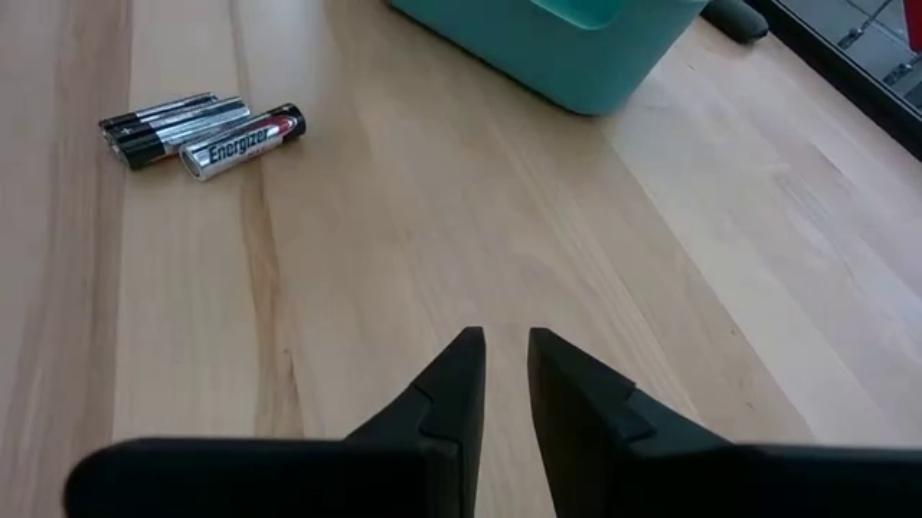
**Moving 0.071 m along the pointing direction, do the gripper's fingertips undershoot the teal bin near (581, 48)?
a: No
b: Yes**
b

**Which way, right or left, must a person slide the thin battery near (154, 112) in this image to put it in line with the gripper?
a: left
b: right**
b

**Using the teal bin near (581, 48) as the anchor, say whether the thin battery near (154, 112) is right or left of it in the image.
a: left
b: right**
a

